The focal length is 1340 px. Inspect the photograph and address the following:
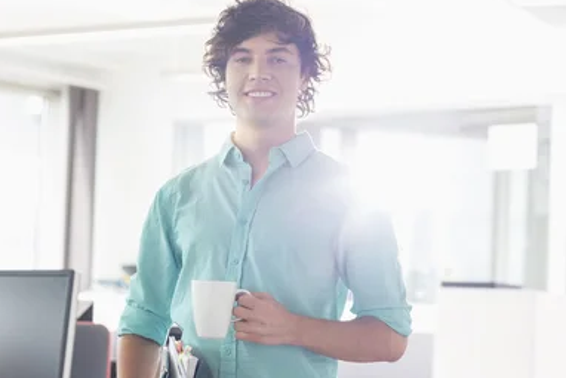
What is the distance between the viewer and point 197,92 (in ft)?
32.1

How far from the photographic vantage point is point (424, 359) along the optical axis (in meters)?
5.86

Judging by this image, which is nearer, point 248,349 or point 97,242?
point 248,349

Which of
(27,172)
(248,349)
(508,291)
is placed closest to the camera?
(248,349)

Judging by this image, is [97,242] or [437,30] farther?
[97,242]

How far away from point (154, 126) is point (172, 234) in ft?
26.5

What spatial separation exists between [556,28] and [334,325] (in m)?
4.99

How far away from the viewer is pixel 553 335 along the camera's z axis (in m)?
3.64

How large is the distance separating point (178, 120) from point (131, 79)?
61 centimetres

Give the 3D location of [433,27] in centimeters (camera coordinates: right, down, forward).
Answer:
(95, -102, 842)

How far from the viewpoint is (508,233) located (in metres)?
8.23

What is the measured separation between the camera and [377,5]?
811cm

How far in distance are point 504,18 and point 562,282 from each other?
1606 mm

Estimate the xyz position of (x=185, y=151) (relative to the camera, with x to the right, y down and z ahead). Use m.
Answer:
(-0.72, -0.28, 9.98)

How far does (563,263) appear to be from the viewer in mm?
7937

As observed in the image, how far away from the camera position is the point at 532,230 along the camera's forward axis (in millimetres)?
8099

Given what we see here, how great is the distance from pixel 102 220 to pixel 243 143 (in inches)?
332

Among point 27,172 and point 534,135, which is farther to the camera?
point 27,172

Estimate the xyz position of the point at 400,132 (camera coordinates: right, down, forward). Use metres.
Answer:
(0.77, -0.37, 8.79)

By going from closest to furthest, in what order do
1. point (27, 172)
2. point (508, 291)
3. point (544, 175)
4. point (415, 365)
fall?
1. point (508, 291)
2. point (415, 365)
3. point (544, 175)
4. point (27, 172)

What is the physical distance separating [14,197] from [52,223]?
13.6 inches

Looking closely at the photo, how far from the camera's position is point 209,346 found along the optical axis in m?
1.84

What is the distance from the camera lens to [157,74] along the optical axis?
10.1 meters
